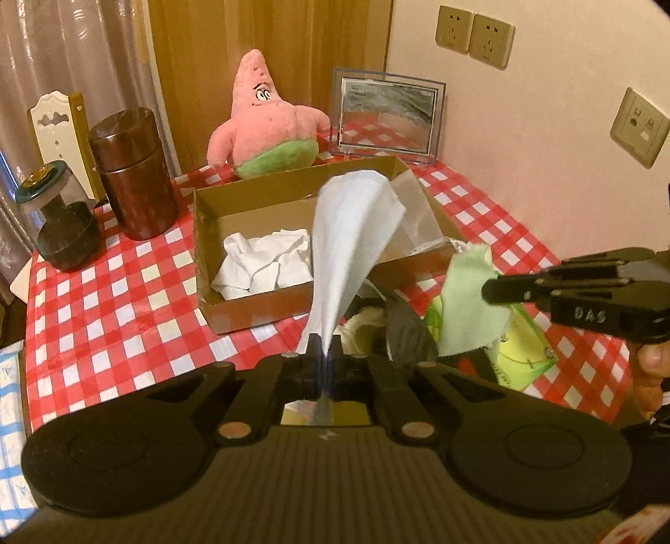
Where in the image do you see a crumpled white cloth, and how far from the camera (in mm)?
(264, 264), 368 mm

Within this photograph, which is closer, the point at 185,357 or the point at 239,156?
the point at 185,357

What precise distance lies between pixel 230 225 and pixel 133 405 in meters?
0.431

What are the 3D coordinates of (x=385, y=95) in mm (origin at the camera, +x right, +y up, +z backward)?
(112, 326, -528)

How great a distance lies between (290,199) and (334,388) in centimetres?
43.3

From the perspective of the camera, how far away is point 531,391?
12.03 inches

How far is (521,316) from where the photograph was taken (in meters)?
0.283

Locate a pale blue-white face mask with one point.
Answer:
(352,234)

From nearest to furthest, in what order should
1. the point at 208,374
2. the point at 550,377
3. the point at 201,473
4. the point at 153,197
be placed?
the point at 201,473 < the point at 208,374 < the point at 550,377 < the point at 153,197

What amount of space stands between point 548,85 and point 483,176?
0.240 meters

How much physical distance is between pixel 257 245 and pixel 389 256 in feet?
0.605

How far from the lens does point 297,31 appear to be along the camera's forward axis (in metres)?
0.476

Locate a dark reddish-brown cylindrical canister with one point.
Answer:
(134, 172)

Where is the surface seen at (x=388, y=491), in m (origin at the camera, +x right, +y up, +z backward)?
(0.011, -0.039, -0.043)

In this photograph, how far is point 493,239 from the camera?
18.68 inches

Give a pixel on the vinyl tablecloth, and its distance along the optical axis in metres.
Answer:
(105, 301), 0.370 metres

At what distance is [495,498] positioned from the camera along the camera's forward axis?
0.117 feet

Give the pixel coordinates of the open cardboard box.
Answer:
[251,201]

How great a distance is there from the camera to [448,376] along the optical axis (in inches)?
3.35

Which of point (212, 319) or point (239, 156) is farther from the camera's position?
point (239, 156)

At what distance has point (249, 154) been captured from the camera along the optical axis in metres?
0.470

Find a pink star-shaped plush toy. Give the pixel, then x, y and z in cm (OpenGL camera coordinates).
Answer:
(264, 121), at (-9.9, 22.7, -45.3)

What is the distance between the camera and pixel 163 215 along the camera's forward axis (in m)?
0.453
